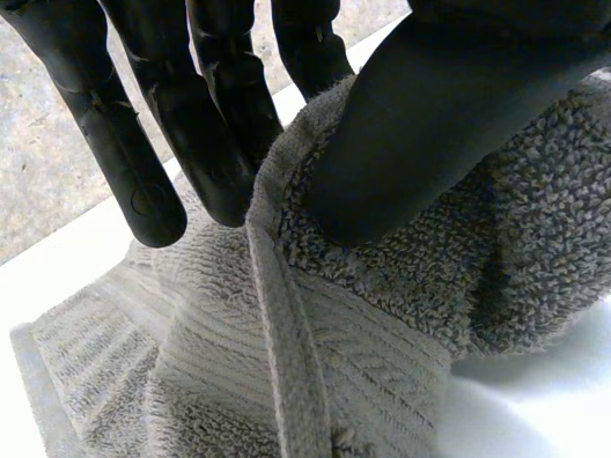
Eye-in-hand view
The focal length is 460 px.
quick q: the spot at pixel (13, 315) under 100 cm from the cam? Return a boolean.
True
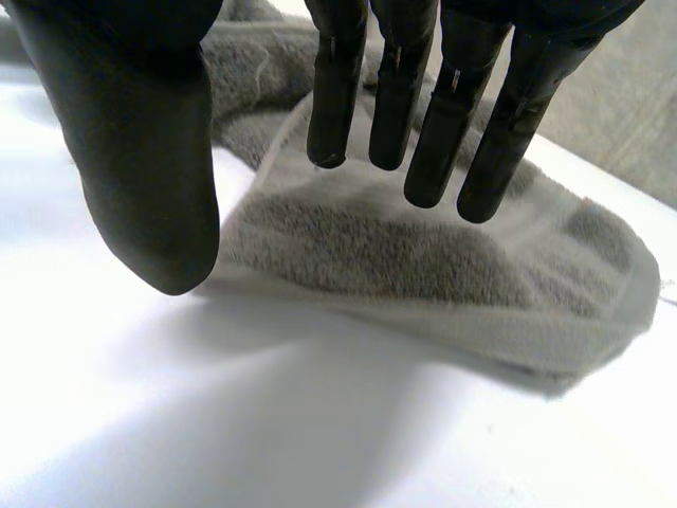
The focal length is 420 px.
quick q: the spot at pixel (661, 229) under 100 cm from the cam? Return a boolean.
True
